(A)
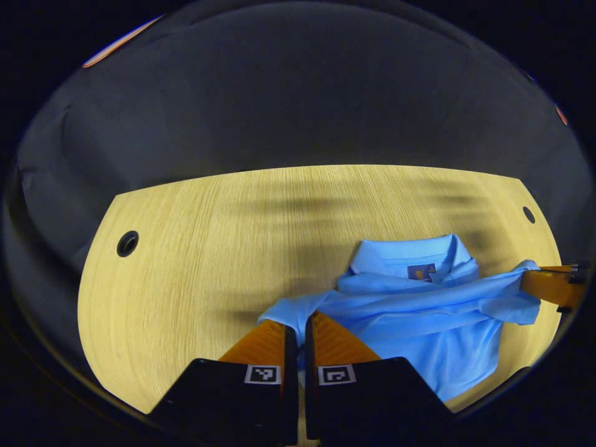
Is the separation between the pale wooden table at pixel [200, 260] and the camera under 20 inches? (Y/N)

Y

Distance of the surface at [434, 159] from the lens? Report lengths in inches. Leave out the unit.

12.2

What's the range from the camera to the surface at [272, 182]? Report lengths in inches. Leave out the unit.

13.7

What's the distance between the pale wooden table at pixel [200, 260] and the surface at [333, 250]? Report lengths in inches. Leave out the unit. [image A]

7.4

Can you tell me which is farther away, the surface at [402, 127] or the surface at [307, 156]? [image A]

surface at [307, 156]

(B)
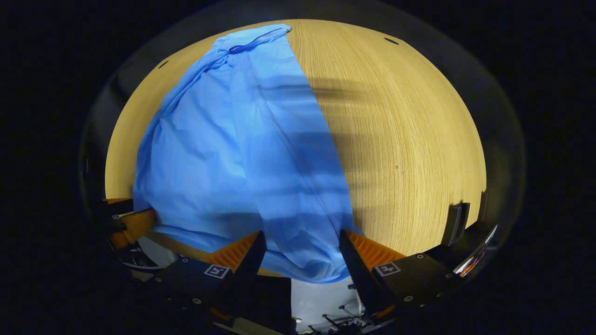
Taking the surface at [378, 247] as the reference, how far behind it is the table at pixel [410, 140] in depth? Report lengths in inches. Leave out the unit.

2.1

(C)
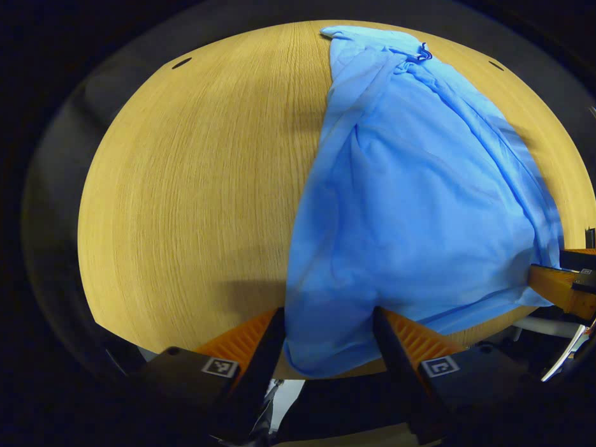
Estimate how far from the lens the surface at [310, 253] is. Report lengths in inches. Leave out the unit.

5.5

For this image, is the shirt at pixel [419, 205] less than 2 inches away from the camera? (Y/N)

N

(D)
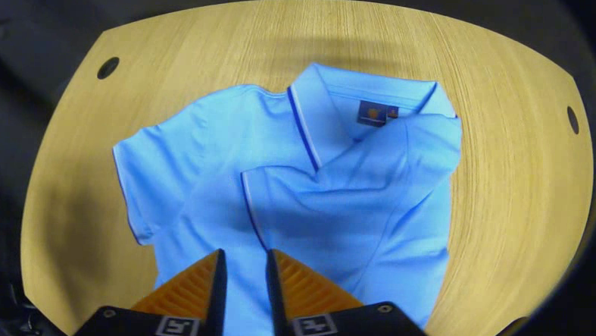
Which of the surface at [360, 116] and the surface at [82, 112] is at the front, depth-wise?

surface at [360, 116]

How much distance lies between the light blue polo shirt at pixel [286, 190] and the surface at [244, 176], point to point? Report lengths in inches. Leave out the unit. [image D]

1.6

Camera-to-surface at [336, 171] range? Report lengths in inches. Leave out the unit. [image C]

5.9

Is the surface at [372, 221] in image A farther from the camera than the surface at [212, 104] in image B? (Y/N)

Y

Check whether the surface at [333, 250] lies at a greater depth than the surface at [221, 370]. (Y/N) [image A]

Y

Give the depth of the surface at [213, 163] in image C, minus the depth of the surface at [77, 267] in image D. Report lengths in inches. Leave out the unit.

-1.5

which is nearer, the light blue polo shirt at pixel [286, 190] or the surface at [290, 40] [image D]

light blue polo shirt at pixel [286, 190]

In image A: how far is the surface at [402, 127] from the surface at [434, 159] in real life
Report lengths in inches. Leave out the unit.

4.5

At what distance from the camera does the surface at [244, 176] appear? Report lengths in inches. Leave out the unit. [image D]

8.8

